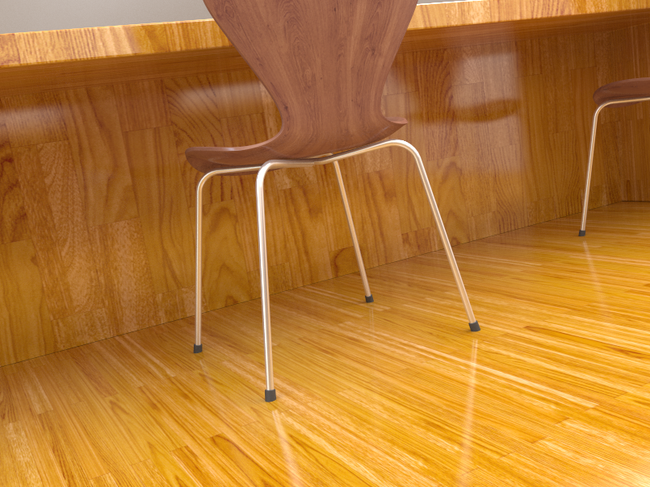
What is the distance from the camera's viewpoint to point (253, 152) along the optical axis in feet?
3.70

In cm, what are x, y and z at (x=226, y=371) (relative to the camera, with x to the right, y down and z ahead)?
(-18, 23, 127)

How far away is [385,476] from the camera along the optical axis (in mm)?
810

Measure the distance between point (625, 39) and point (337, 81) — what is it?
1514 mm

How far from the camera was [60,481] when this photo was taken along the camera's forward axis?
0.93 metres

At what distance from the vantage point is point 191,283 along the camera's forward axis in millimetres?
1720

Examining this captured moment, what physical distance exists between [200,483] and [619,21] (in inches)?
68.7

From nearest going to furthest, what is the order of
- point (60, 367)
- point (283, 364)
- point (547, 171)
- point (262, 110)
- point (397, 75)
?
1. point (283, 364)
2. point (60, 367)
3. point (262, 110)
4. point (397, 75)
5. point (547, 171)

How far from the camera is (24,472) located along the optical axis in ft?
3.20

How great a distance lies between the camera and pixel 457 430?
2.95ft

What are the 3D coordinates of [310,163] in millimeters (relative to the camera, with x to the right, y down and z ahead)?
(-25, -137, 1227)

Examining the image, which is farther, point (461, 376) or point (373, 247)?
point (373, 247)

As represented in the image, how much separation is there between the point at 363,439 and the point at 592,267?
2.96 feet

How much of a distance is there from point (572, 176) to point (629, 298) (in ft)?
3.40

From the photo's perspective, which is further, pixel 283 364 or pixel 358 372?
pixel 283 364

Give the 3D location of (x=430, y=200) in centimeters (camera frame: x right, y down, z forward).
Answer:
(18, -7, 124)

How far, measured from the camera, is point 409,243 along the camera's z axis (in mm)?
2011

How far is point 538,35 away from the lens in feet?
6.69

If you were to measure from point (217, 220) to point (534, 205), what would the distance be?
3.38ft

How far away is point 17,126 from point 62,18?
0.27 m

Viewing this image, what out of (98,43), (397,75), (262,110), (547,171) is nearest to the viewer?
(98,43)

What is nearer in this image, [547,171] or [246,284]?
[246,284]

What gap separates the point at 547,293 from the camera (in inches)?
57.1
